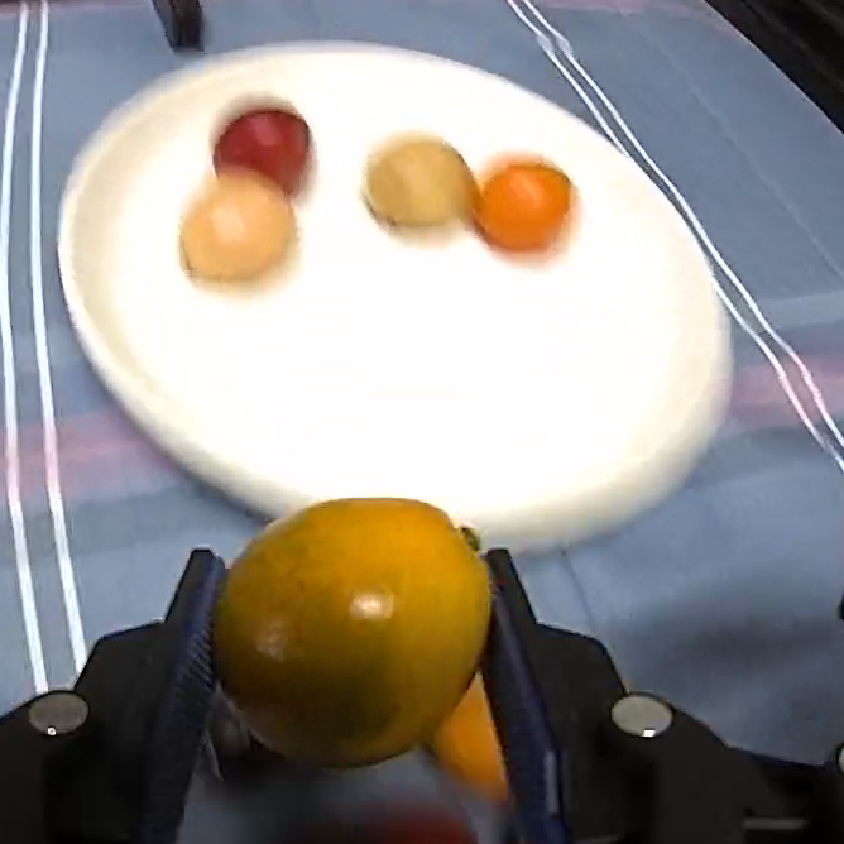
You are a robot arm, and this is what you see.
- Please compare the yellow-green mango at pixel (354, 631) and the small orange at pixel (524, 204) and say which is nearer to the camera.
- the yellow-green mango
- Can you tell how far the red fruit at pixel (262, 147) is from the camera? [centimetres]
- 29.1 cm
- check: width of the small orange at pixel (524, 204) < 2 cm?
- no
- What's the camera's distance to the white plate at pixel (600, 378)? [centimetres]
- 28.9 cm
